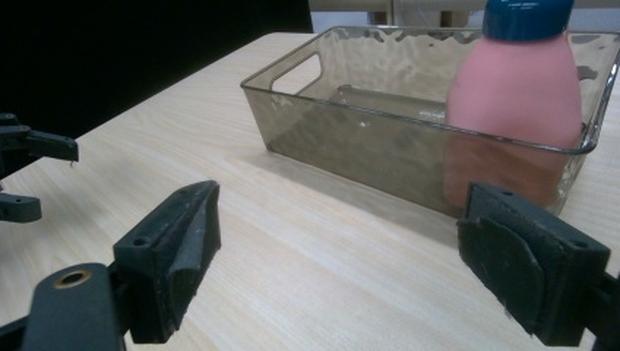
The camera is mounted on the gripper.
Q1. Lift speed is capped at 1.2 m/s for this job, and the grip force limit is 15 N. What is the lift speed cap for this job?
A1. 1.2 m/s

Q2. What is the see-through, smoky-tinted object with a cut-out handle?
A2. It is a clear plastic storage bin.

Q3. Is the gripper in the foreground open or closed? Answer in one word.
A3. Open

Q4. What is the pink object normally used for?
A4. Holding liquids

Q5. What is the depth value of the blue cap @ column 527, row 18 in centimetres?
A5. 14.9

Q6. Less than 9 cm between the lens and the spot at column 543, row 130? (Y/N)
A6. N

